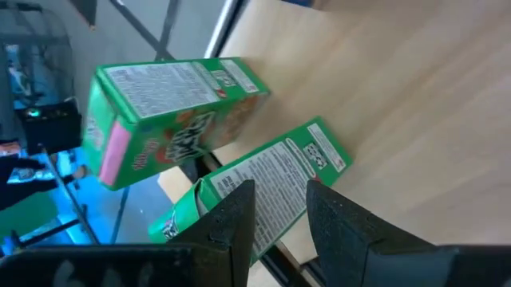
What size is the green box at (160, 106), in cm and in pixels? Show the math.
Physical span ≈ 12.8 cm
Edges: (83, 137), (251, 71)
Span in pixels = √((251 − 83)² + (137 − 71)²) = 180 px
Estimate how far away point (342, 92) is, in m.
0.180
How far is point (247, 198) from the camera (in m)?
0.085
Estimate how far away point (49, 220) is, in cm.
328.3
